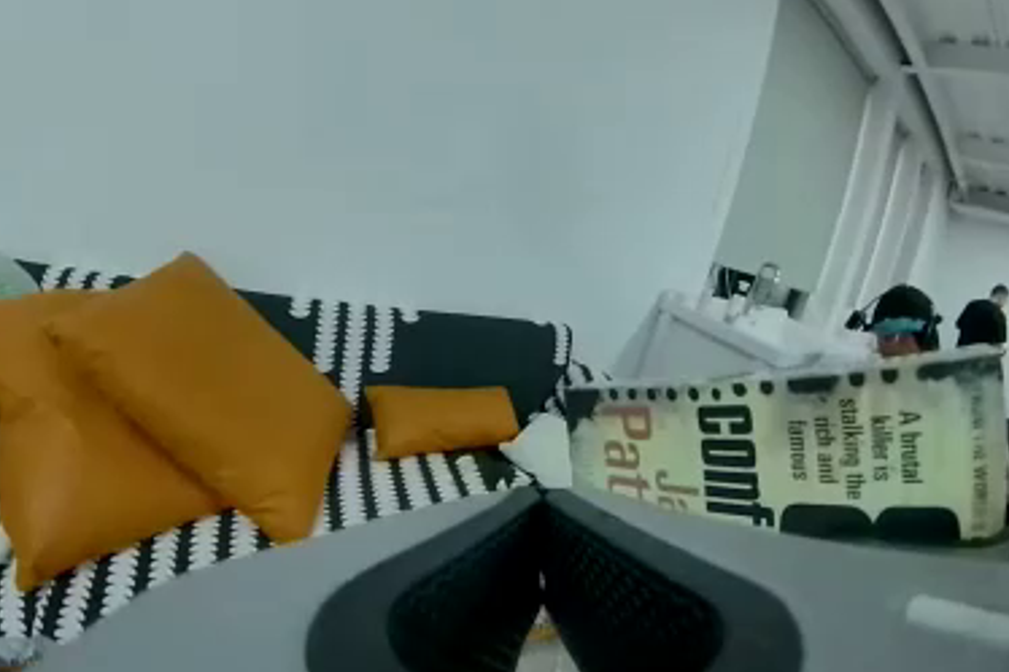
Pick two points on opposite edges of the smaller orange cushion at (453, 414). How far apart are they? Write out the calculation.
Physical size ≈ 34.1 cm
Edge pixels: (373, 424), (510, 407)
Size in the image = √((510 - 373)² + (424 - 407)²) = 138 px
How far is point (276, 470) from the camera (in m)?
0.592
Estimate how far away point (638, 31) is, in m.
1.138
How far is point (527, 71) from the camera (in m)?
1.017
